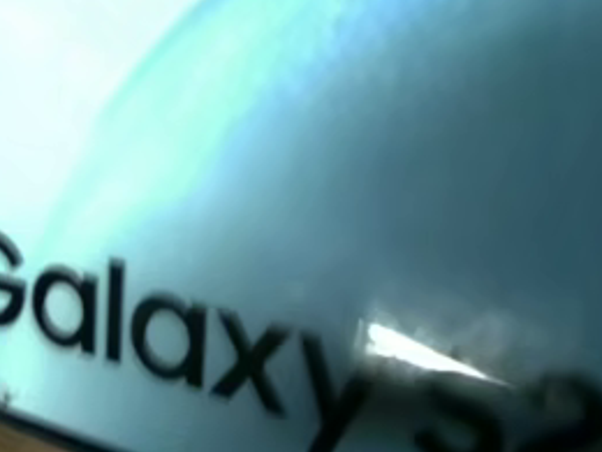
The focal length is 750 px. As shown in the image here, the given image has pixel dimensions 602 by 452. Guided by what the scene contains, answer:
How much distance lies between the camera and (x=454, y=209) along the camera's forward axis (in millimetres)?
50

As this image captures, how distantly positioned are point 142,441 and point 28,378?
12 millimetres

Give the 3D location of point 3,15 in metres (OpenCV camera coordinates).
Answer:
(-0.024, -0.017, 0.061)

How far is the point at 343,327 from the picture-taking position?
5.4 cm

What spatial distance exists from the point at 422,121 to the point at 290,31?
0.011 meters

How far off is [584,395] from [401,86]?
2.3 cm

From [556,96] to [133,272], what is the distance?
0.113ft

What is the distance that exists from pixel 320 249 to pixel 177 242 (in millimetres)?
12

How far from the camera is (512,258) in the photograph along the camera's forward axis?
49mm

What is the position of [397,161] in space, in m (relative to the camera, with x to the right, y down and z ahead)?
(0.007, -0.004, 0.051)

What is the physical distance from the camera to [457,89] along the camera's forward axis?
1.91 inches

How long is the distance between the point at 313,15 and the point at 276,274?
18 mm

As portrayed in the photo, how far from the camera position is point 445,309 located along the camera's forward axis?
51 millimetres

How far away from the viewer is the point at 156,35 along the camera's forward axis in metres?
0.056

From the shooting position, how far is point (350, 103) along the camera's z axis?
0.168 feet

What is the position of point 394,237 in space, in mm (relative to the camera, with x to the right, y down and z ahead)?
(6, 1, 51)

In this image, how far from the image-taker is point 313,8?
0.168ft

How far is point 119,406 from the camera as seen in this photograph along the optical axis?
63 mm
